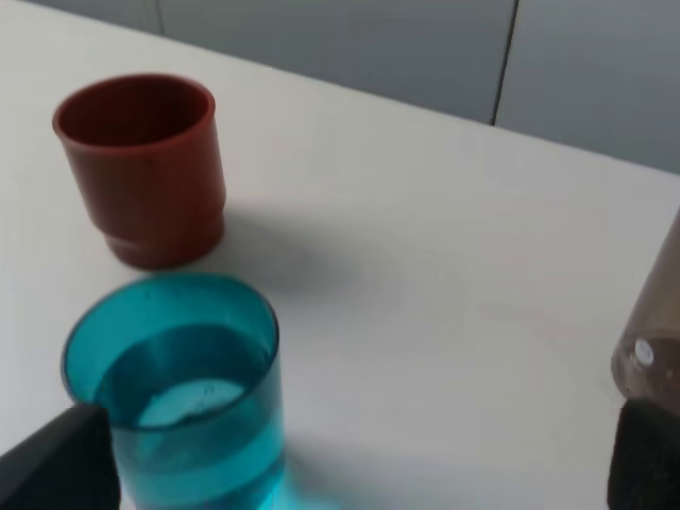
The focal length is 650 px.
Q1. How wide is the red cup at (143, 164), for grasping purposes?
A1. 0.073 m.

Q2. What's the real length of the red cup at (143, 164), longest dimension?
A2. 0.108 m.

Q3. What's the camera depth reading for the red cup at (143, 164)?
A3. 0.313 m.

